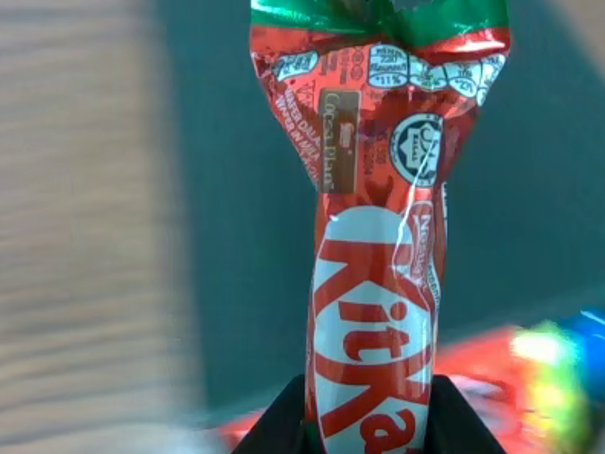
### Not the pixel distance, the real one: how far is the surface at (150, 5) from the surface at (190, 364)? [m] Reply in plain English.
The distance of the surface at (150, 5) from the surface at (190, 364) is about 0.182 metres.

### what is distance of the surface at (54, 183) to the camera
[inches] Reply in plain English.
The distance from the camera to the surface at (54, 183) is 10.3 inches.

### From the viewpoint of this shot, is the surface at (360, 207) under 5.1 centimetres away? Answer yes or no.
no

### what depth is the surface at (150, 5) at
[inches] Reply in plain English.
The surface at (150, 5) lies at roughly 10.4 inches from the camera.

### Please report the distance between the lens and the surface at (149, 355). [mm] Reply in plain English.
From the viewpoint of this photo, the surface at (149, 355) is 251 millimetres away.

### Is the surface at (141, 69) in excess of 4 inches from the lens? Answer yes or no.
yes

